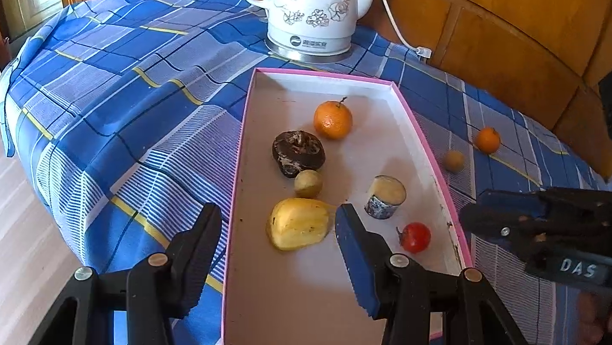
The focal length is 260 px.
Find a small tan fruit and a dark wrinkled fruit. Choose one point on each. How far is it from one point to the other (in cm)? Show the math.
Small tan fruit: at (308, 181), depth ≈ 21.3 cm
Dark wrinkled fruit: at (297, 150), depth ≈ 23.0 cm
Offset in the image plane ≈ 2.6 cm
Depth offset = 23.0 - 21.3 = 1.7 cm
Distance = √(offset in the image plane² + depth offset²) = √(2.6² + 1.7²) = 3.1 cm
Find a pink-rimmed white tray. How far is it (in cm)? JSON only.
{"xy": [290, 307], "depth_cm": 15.7}
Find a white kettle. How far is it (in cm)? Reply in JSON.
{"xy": [313, 5], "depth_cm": 34.6}
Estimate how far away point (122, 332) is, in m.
0.135
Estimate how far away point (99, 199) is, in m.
0.195
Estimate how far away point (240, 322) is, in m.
0.146
